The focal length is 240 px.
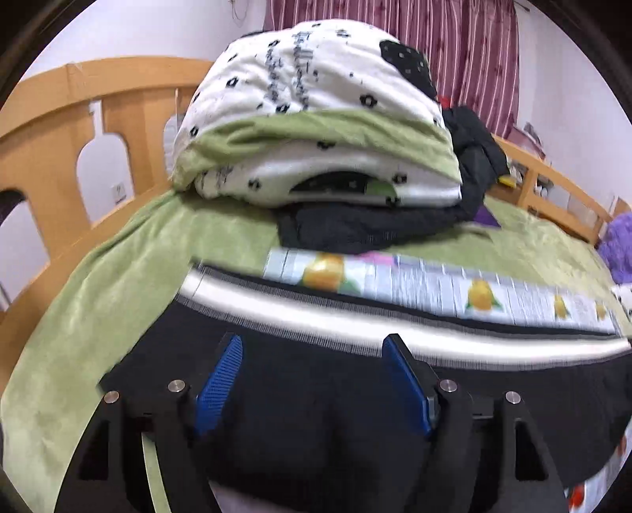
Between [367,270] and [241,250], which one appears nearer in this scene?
[367,270]

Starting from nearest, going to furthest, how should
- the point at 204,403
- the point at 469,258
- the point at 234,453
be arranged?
the point at 204,403 → the point at 234,453 → the point at 469,258

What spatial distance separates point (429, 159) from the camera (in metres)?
0.343

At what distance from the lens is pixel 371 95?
0.977ft

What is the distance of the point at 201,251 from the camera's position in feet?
1.216

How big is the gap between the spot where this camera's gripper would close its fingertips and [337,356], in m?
0.112

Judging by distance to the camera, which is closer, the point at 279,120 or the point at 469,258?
the point at 279,120

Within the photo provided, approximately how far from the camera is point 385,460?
14.5cm

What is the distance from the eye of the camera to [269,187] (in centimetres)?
40.3

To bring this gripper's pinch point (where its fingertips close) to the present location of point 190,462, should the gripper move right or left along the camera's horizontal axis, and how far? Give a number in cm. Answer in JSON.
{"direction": "left", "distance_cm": 3.0}

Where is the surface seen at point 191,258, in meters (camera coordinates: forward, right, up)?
(0.356, -0.191, 0.027)

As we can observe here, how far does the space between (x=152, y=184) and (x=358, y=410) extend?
1.998 feet

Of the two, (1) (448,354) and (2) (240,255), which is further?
(2) (240,255)

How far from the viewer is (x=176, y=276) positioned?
0.322 m

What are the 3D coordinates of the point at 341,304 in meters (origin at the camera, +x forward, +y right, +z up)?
(0.281, 0.035, -0.034)

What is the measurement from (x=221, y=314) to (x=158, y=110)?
1.722 feet

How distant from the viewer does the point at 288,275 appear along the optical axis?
31.8 centimetres

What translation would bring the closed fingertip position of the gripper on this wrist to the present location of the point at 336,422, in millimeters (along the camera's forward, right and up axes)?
(48, 21, -89)

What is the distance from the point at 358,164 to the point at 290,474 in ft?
1.305

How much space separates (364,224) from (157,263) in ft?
1.137

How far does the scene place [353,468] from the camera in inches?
5.57

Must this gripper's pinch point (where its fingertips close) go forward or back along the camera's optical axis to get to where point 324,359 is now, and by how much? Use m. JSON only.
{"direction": "forward", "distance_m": 0.096}

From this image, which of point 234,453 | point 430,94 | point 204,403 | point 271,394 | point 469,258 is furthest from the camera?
point 469,258

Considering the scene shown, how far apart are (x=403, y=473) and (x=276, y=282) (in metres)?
0.251

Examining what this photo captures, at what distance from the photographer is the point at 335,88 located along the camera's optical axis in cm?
30.4

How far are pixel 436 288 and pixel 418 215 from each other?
0.149 m

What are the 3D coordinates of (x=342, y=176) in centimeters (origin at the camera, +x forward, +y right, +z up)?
(36.9, 5.0, 15.9)
